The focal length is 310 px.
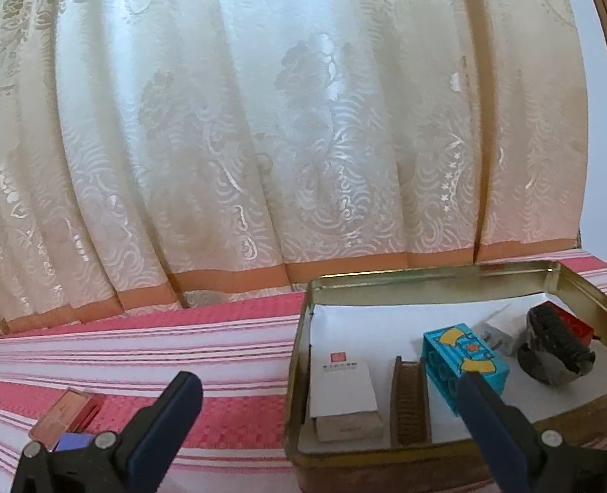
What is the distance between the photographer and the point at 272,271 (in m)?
0.379

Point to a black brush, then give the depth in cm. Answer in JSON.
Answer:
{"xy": [555, 350], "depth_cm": 15.0}

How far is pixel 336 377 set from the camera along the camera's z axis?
0.184 meters

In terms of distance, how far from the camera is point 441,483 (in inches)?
4.48

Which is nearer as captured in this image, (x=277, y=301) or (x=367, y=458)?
(x=367, y=458)

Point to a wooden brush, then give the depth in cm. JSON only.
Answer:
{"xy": [410, 408], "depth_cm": 15.9}

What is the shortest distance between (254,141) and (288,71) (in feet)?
0.296

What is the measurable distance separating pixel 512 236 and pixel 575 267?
130mm

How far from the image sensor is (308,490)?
0.126m

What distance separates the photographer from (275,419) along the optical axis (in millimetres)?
196

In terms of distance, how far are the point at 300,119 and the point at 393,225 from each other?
169 mm

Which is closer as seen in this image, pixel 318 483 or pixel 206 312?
pixel 318 483

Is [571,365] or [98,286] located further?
[98,286]

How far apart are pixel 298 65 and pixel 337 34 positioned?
0.055 metres

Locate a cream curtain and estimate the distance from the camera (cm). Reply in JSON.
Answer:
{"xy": [262, 119], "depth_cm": 33.1}

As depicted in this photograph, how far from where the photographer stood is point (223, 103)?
11.55 inches

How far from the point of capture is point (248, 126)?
0.325 m

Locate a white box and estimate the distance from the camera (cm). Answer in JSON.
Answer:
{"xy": [345, 393], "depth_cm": 16.9}

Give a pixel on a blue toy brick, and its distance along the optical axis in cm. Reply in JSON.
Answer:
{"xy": [465, 363], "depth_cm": 17.0}

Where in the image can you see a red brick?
(577, 328)

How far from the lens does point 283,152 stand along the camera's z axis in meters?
0.342

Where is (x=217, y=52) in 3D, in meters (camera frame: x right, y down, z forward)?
(-0.097, -0.216, 0.278)

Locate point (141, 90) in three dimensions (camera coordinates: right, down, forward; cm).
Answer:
(-20.8, -20.5, 31.7)
